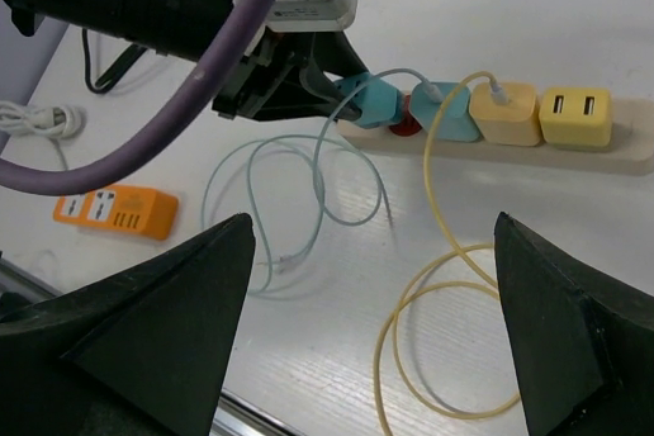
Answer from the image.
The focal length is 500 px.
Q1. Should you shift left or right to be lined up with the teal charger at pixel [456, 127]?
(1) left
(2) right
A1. 2

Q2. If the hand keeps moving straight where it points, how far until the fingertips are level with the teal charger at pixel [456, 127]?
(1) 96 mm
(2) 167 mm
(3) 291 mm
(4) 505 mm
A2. 2

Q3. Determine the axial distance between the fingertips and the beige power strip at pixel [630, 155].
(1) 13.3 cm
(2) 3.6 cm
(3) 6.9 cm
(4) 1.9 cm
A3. 1

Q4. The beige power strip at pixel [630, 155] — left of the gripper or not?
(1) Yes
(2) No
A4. 2

